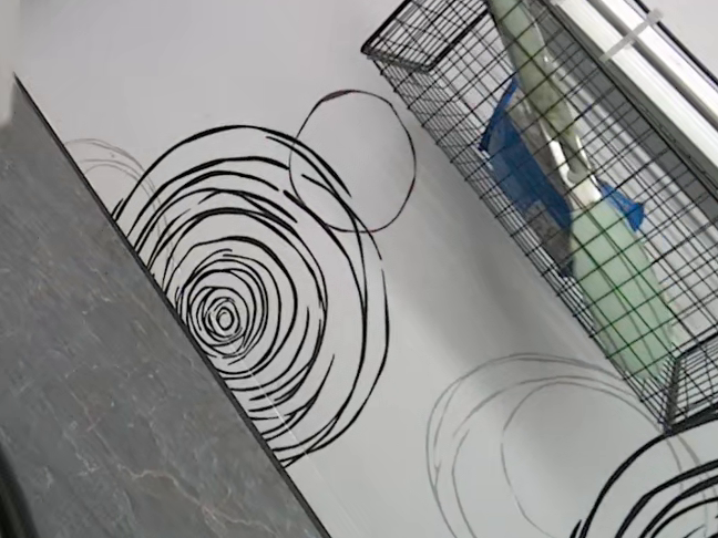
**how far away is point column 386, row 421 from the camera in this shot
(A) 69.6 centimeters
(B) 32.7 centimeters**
A

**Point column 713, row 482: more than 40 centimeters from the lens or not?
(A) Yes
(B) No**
A

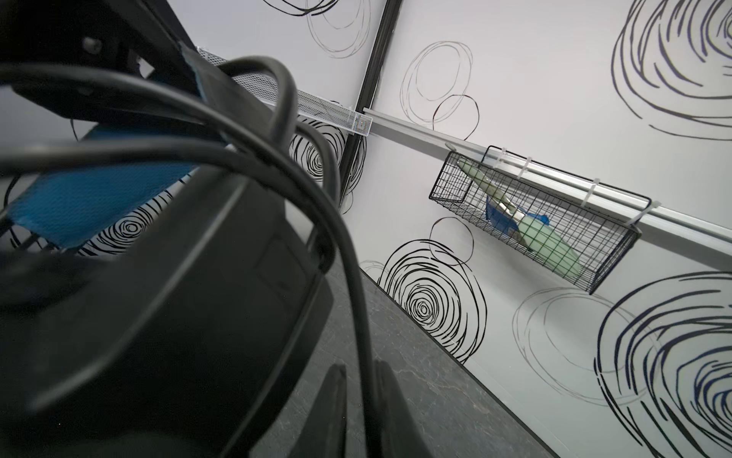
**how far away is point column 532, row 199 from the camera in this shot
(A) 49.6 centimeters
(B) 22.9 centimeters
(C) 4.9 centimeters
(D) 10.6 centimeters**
A

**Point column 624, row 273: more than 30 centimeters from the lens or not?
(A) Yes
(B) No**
A

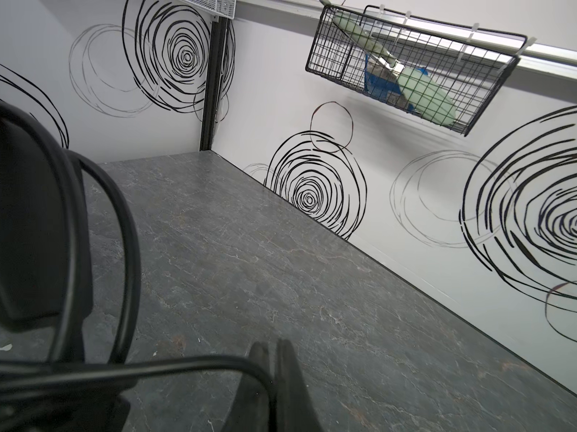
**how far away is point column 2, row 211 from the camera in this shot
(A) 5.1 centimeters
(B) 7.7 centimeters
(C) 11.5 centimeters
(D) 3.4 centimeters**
B

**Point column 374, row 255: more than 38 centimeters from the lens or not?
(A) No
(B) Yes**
B

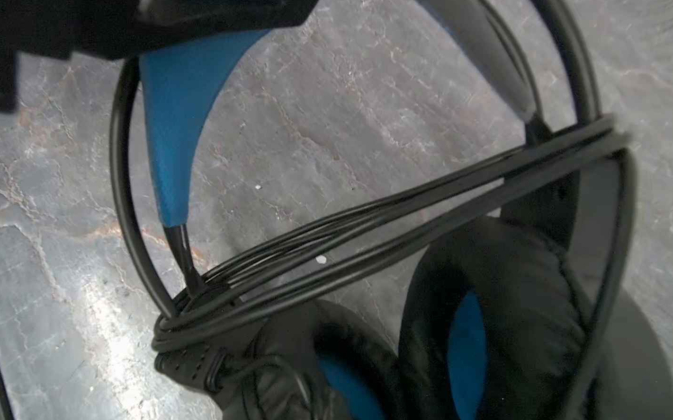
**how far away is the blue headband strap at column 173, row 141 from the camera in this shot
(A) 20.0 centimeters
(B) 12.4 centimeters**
B

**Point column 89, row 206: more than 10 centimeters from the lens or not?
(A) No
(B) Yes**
B

